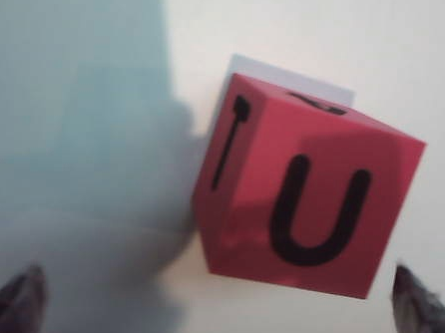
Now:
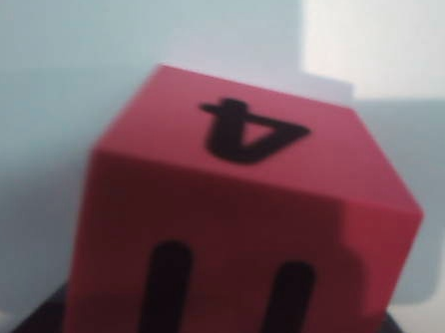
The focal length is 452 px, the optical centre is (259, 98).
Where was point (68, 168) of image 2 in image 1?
[141, 137]
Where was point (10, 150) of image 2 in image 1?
[100, 119]
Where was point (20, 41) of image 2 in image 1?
[126, 40]
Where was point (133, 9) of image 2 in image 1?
[209, 27]
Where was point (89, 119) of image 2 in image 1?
[164, 100]
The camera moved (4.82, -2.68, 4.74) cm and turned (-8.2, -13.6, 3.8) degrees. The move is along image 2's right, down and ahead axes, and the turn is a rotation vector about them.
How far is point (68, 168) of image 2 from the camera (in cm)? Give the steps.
In image 1: (141, 137)
Lens distortion: small
Corrected for the turn = (141, 137) rotated by (8.2, 13.6, -3.8) degrees = (252, 76)
Parallax in x = 252 - 68 = 184 px
Pixels from centre = 252 - 259 = -7 px
Depth = (focal length * move right - pixels from centre * move ahead) / parallax = (452 * 4.82 - (-7) * 4.74) / 184 = (2178.64 - (-33.18)) / 184 = 2211.82 / 184 = 12.0 cm
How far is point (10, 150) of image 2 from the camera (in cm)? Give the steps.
In image 1: (100, 119)
Lens distortion: small
Corrected for the turn = (100, 119) rotated by (8.2, 13.6, -3.8) degrees = (213, 61)
Parallax in x = 213 - 10 = 203 px
Pixels from centre = 213 - 259 = -46 px
Depth = (focal length * move right - pixels from centre * move ahead) / parallax = (452 * 4.82 - (-46) * 4.74) / 203 = (2178.64 - (-218.04)) / 203 = 2396.68 / 203 = 11.8 cm
